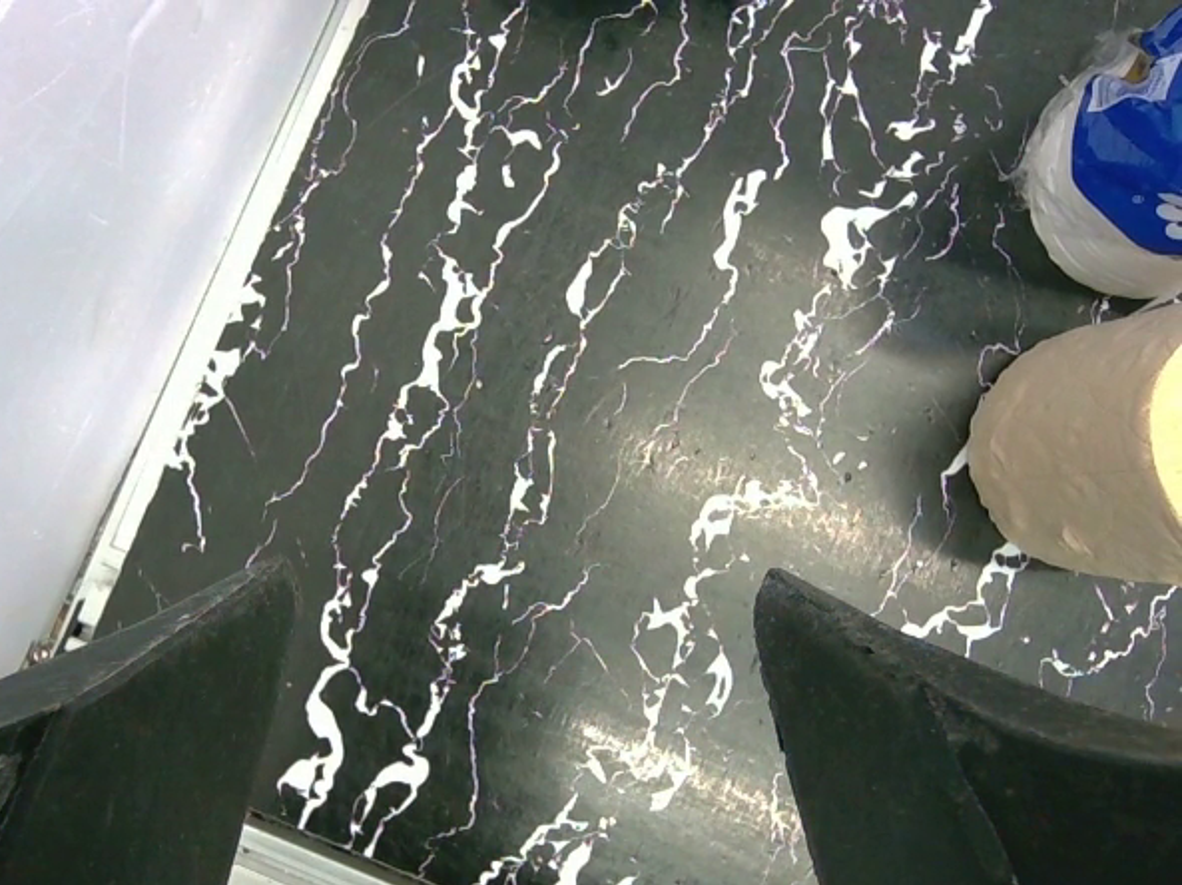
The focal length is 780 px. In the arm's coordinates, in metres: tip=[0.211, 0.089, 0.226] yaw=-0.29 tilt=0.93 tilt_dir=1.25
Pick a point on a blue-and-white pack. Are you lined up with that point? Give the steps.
Blue-and-white pack: at (1127, 144)
Where the gripper would land if it went straight down: (513, 553)
Gap right in the picture: about 0.234 m
Gap up in the picture: about 0.159 m
Picture right, in the arm's axes = (cos(yaw), sin(yaw)) = (cos(-0.29), sin(-0.29)) = (0.958, -0.286)
Picture up, in the arm's axes = (-sin(yaw), cos(yaw)) = (0.286, 0.958)
Move = gap right * picture right + gap up * picture up = 0.234 * (0.958, -0.286) + 0.159 * (0.286, 0.958) = (0.270, 0.085) m
New position = tip + move = (0.211, 0.089) + (0.270, 0.085) = (0.481, 0.174) m
Length of the move = sqrt(0.270^2 + 0.085^2) = 0.283 m
Lined up (within 0.02 m)? 0.283 >= 0.02, so no
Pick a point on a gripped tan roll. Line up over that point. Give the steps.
Gripped tan roll: at (1077, 429)
Where the gripper would land if it went straight down: (513, 553)
Gap right in the picture: about 0.214 m
Gap up in the picture: about 0.049 m
Picture right, in the arm's axes = (cos(yaw), sin(yaw)) = (cos(-0.29), sin(-0.29)) = (0.958, -0.286)
Picture up, in the arm's axes = (-sin(yaw), cos(yaw)) = (0.286, 0.958)
Move = gap right * picture right + gap up * picture up = 0.214 * (0.958, -0.286) + 0.049 * (0.286, 0.958) = (0.219, -0.014) m
New position = tip + move = (0.211, 0.089) + (0.219, -0.014) = (0.430, 0.075) m
Length of the move = sqrt(0.219^2 + (-0.014)^2) = 0.219 m
Lined up before moving (within 0.02 m)? 0.219 >= 0.02, so no
